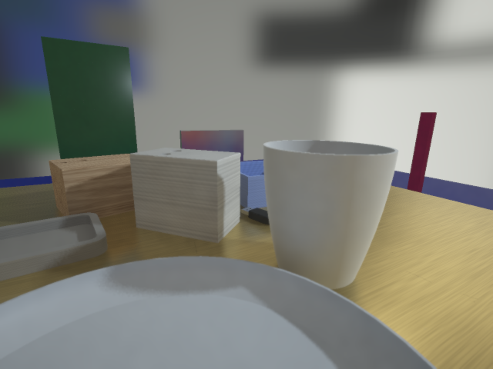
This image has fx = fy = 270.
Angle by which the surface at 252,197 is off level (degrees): 90
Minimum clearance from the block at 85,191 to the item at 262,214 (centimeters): 10.6
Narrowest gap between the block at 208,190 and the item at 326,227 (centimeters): 4.2
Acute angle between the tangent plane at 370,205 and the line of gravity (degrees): 7
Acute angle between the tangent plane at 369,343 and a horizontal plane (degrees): 43
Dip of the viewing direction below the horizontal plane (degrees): 15
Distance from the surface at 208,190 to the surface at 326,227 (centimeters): 10.6
